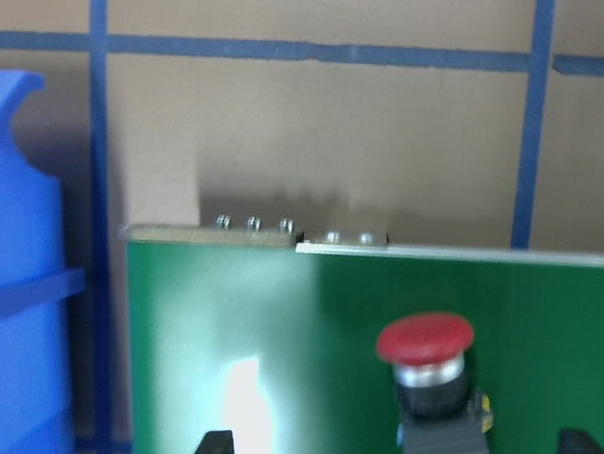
how wide the red-capped button at (423, 339) is? (in centimeters) No need to be exact.
2 cm
From the image, estimate how long the red-capped button at (423, 339) really is.
A) 4 cm B) 7 cm
A) 4 cm
How far does the camera sit from the red-capped button at (423, 339)?
A) 23 cm B) 56 cm C) 36 cm
A) 23 cm
